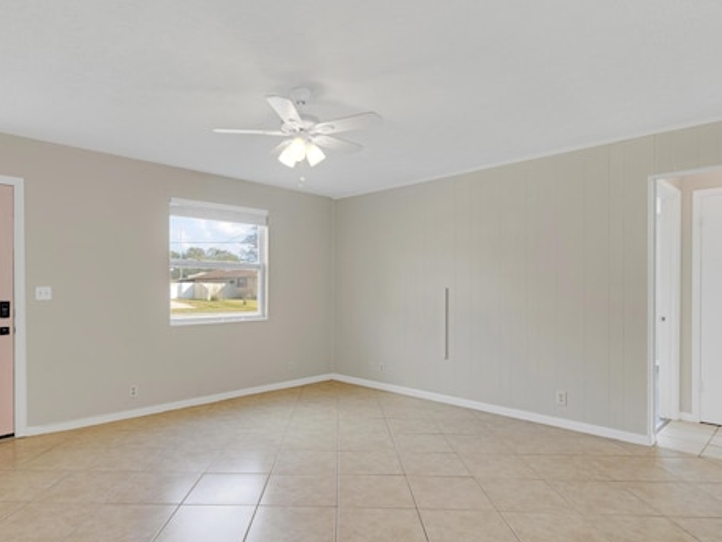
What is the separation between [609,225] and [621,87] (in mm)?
1365

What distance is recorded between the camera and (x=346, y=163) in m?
4.56

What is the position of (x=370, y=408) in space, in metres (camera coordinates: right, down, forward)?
(0.08, 1.44, 4.70)

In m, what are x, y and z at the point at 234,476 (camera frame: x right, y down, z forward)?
(-0.84, 1.36, 2.88)

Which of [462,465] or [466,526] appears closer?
[466,526]

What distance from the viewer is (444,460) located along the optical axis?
3313mm

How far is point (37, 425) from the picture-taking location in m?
3.52

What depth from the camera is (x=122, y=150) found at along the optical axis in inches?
158

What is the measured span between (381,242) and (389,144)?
6.08 feet

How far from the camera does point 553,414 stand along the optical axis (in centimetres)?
430

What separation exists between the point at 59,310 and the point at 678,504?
4668 millimetres

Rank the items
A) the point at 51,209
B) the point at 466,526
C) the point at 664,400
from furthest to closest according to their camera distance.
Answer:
the point at 664,400 → the point at 51,209 → the point at 466,526

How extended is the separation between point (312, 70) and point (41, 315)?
3027 millimetres

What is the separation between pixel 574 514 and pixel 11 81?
13.5 ft

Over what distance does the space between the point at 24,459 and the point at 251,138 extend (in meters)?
2.98

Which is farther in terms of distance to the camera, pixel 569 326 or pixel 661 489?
pixel 569 326

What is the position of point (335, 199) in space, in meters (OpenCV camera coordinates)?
(-0.37, -0.96, 6.23)

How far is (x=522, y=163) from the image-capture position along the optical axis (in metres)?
4.58

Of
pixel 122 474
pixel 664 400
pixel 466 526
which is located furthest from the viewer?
pixel 664 400

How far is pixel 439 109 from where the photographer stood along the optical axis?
3.29m

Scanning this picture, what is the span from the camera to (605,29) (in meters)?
2.36

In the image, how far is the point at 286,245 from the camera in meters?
5.65
